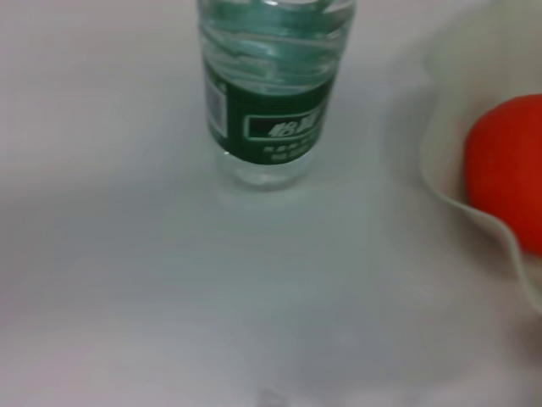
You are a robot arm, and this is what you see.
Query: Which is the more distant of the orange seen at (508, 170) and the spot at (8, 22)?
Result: The spot at (8, 22)
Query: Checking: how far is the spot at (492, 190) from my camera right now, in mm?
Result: 243 mm
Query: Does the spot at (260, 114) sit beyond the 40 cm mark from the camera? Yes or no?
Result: No
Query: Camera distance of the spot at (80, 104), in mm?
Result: 287 mm
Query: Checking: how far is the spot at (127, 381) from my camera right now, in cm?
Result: 22.5 cm
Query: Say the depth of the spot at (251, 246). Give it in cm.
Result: 25.9 cm
